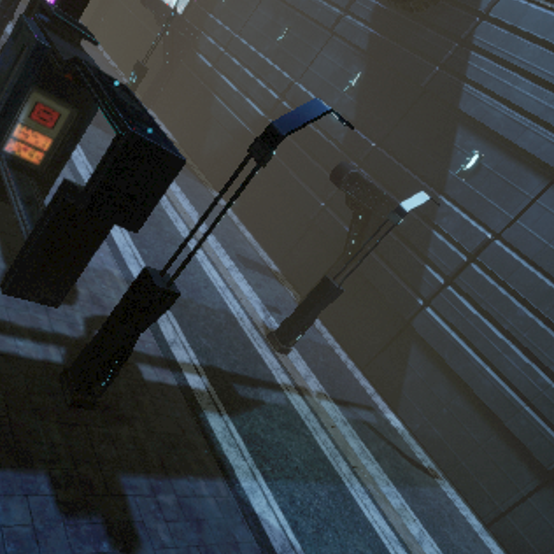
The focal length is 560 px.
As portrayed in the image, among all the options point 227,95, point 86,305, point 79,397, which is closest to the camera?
point 79,397

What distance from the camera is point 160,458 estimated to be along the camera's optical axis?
872 cm

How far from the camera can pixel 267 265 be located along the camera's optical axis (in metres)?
22.4

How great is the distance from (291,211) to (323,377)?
9108mm

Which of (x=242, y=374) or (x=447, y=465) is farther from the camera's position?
(x=447, y=465)

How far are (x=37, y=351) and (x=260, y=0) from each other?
997 inches

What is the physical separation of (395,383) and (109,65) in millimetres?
27332

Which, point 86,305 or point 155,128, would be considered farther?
point 86,305

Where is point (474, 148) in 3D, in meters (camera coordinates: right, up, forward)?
(6.22, 4.07, 19.57)

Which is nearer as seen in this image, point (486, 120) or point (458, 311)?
point (458, 311)

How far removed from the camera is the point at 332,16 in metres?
25.2

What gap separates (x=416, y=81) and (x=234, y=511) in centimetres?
1741

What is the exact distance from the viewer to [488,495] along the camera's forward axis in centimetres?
1614

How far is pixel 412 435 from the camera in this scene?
17945 millimetres

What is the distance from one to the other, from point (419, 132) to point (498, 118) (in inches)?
107

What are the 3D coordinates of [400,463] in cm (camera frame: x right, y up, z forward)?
(326, -513, 1544)

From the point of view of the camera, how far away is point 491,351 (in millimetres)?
17061

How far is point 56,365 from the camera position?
8771mm

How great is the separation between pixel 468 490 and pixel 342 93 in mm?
15622

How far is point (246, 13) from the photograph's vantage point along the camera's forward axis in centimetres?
2953

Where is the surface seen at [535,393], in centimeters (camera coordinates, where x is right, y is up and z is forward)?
(687, -324, 1604)

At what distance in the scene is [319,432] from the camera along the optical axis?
44.5ft

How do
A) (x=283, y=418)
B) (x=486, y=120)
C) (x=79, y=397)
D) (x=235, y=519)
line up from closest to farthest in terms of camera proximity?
(x=79, y=397) < (x=235, y=519) < (x=283, y=418) < (x=486, y=120)
